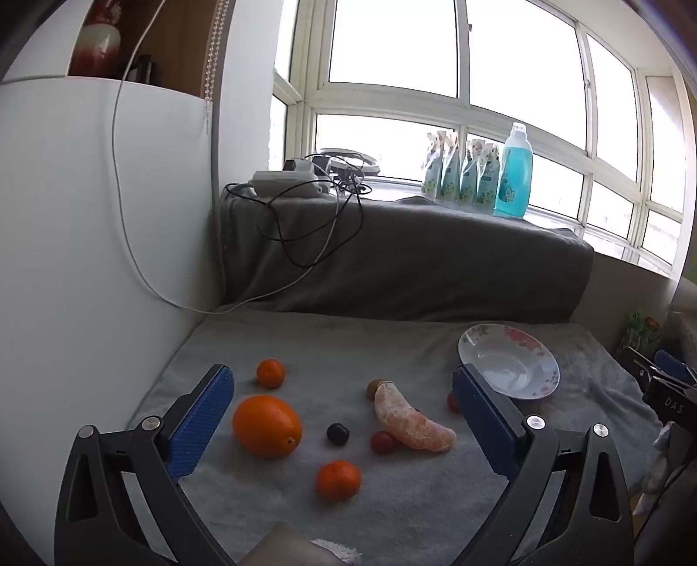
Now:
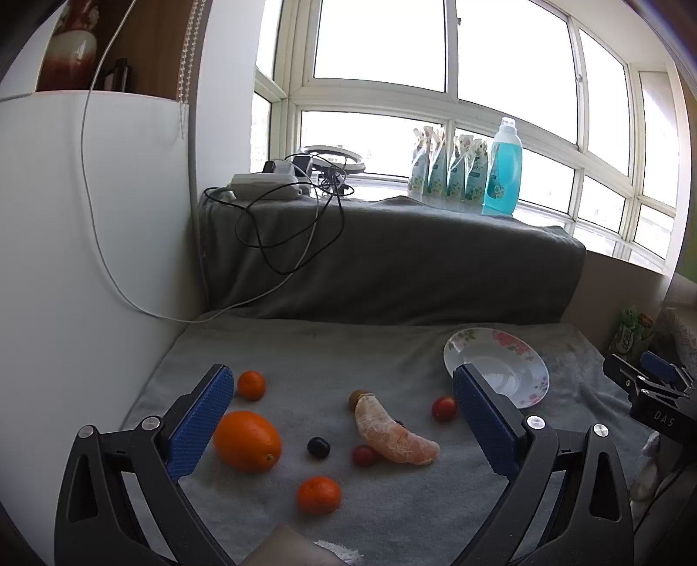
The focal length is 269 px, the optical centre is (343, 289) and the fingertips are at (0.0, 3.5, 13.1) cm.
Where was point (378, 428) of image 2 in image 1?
[397, 414]
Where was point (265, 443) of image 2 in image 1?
[286, 426]
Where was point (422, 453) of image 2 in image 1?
[439, 440]
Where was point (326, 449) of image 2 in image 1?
[345, 435]
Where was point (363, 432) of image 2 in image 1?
[383, 418]
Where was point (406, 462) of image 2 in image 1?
[424, 448]
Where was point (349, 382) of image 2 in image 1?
[367, 373]
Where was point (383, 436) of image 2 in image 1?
[402, 422]
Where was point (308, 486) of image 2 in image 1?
[328, 470]
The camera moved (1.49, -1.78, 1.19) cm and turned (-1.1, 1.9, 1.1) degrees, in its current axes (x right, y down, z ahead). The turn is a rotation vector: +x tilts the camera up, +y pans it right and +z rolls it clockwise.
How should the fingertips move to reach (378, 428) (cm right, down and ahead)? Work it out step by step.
Same point in image 1: (397, 414)
Lens distortion: too large to triangulate
Depth ≈ 24.5 cm
Right of the camera ≈ 3.6 cm
Down from the camera ≈ 14.2 cm
Offset = (right, down, depth) − fingertips = (3.6, 14.2, 24.5) − (0.0, 3.5, 13.1) = (3.6, 10.7, 11.4) cm
Would closing now pinch that exact spot? no
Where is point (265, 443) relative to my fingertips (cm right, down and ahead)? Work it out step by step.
Same point in image 1: (286, 426)
Lens distortion: too large to triangulate
Depth ≈ 20.6 cm
Right of the camera ≈ -7.0 cm
Down from the camera ≈ 13.9 cm
Offset = (right, down, depth) − fingertips = (-7.0, 13.9, 20.6) − (0.0, 3.5, 13.1) = (-7.0, 10.4, 7.5) cm
Would closing now pinch that exact spot? no
